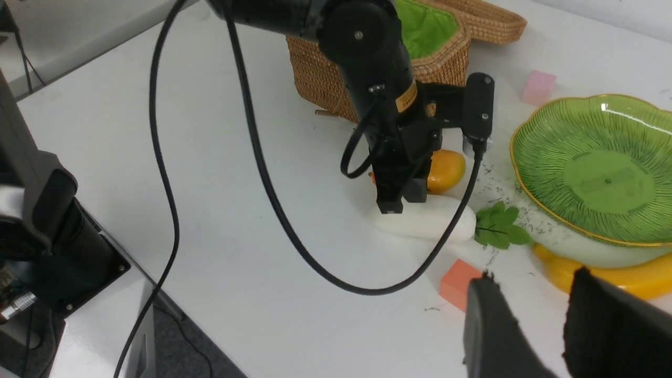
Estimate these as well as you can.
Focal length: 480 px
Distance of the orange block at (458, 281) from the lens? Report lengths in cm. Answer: ~50.2cm.
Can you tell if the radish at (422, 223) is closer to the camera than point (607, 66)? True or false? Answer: True.
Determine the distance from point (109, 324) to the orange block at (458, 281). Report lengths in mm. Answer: ~405mm.
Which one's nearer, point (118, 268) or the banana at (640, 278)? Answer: The banana at (640, 278).
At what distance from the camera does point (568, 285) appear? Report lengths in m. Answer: ~0.505m.
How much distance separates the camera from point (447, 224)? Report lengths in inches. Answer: ~21.6in.
